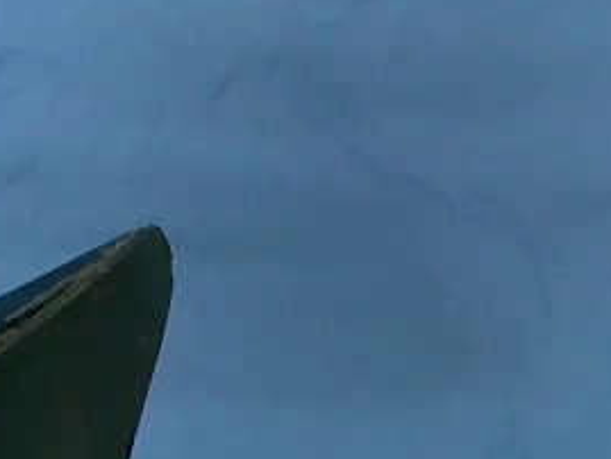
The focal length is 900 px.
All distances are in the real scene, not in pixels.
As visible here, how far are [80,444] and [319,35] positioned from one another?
7.03 inches

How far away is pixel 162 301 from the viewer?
154mm

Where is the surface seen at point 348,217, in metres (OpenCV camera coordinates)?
(0.014, -0.004, 0.289)

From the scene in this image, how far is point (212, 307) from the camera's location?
29.4 cm

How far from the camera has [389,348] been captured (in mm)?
301

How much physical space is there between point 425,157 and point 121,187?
0.09 m

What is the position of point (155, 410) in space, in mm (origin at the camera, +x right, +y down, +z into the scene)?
(-47, 57, 302)

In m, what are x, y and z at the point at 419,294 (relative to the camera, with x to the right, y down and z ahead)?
(0.038, 0.021, 0.297)

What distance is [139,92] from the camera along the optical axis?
0.28 m

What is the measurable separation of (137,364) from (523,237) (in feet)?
0.60

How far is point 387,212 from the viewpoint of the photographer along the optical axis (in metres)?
0.29

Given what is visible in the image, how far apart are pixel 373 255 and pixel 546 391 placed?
0.08 metres

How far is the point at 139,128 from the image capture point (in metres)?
0.28

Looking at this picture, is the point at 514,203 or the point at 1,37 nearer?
the point at 1,37

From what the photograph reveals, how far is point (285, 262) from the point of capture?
29.2 cm

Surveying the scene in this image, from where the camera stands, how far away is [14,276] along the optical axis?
11.35 inches

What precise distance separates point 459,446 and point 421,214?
0.08 metres

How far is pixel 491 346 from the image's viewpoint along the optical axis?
30.3cm
